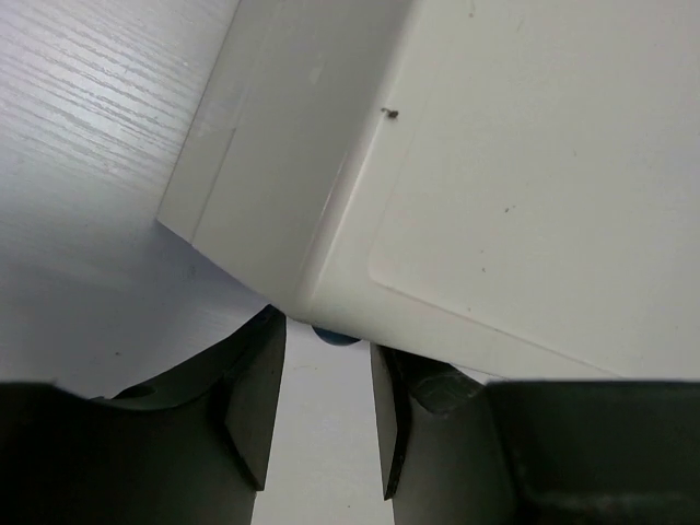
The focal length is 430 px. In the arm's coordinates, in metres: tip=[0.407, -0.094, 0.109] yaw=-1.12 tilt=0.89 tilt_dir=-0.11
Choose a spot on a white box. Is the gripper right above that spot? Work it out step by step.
White box: at (492, 164)
Where the gripper would land: (233, 273)
Error right in the picture: about 0.002 m
Error up in the picture: about 0.047 m
Picture right, in the arm's axes = (cos(yaw), sin(yaw)) = (cos(-1.12), sin(-1.12)) = (0.436, -0.900)
Picture up, in the arm's axes = (-sin(yaw), cos(yaw)) = (0.900, 0.436)
Move = error right * picture right + error up * picture up = 0.002 * (0.436, -0.900) + 0.047 * (0.900, 0.436) = (0.043, 0.019) m
Goal = tip + move = (0.407, -0.094) + (0.043, 0.019) = (0.450, -0.075) m
Distance to move = sqrt(0.043^2 + 0.019^2) = 0.047 m
Lined up (within 0.02 m)? 0.047 >= 0.02, so no
